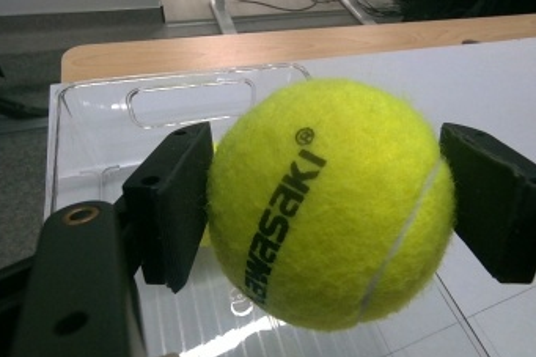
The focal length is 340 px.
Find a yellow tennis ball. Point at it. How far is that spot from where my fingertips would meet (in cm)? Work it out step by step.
Where the fingertips would meet: pixel (318, 161), depth ≈ 10.8 cm
Yellow tennis ball: pixel (327, 203), depth ≈ 6.1 cm
Ahead = object depth - fingertip depth = 6.1 - 10.8 = -4.7 cm
Right of the fingertips ≈ 0.0 cm
Down from the fingertips ≈ 1.0 cm
Straight-line distance = sqrt(ahead^2 + right^2 + down^2) = sqrt((-4.7)^2 + 0.0^2 + 1.0^2) = 4.8 cm
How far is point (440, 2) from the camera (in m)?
1.804
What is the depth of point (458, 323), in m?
0.221
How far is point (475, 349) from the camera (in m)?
0.212
